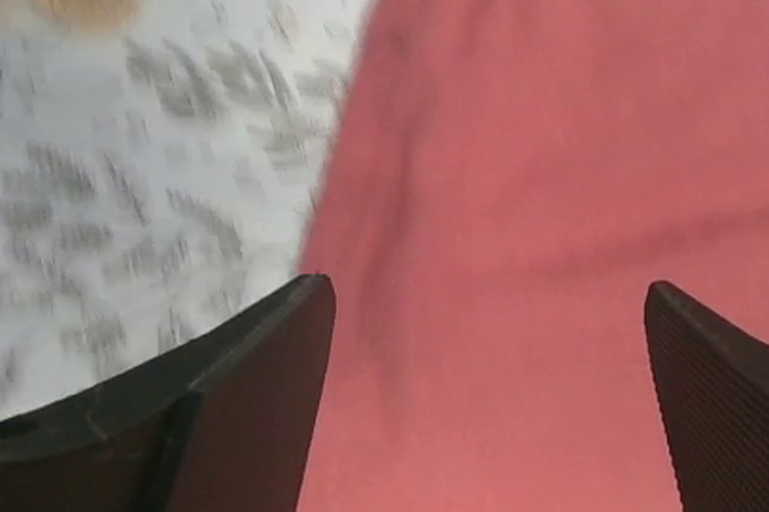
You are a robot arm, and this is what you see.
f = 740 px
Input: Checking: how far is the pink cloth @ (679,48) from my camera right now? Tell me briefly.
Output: Close to 28.2 centimeters.
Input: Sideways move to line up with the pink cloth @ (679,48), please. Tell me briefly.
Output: It's 7.3 centimeters to the right.
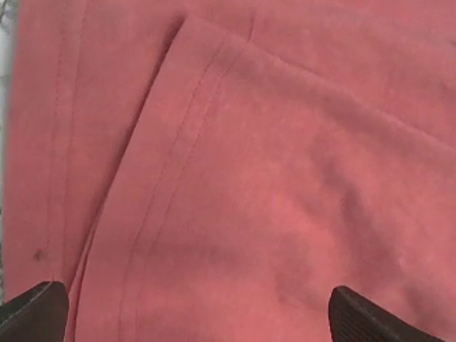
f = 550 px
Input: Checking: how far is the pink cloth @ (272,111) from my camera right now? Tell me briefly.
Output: Close to 18.3 centimeters.
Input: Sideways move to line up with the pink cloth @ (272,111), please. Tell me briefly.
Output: It's 2.6 centimeters to the right.
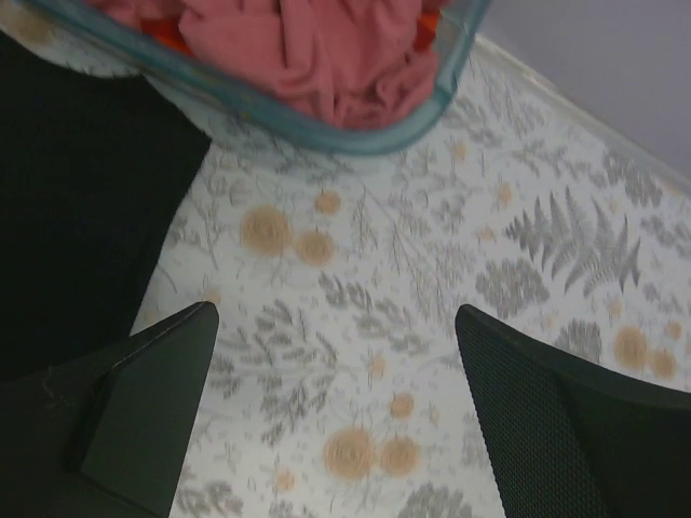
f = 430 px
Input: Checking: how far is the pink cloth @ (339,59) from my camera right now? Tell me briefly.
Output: Close to 28.1 centimeters.
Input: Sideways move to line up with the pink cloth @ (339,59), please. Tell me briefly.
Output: It's 0.2 centimeters to the right.
